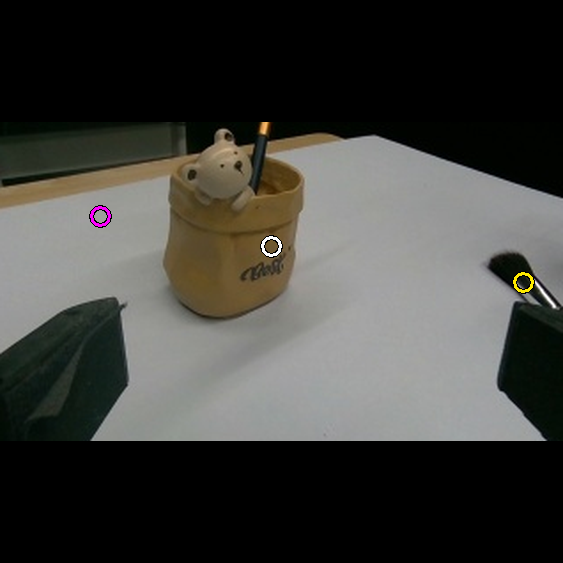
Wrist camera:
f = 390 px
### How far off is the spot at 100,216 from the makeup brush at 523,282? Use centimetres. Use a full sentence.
The direct distance between the makeup brush at 523,282 and the spot at 100,216 works out to 34.0 centimetres.

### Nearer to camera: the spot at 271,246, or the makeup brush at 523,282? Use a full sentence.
Of the spot at 271,246 and the makeup brush at 523,282, nearest the camera position is the spot at 271,246.

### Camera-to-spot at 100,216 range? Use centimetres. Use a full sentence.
Looking through the camera, the spot at 100,216 is about 32.4 centimetres away.

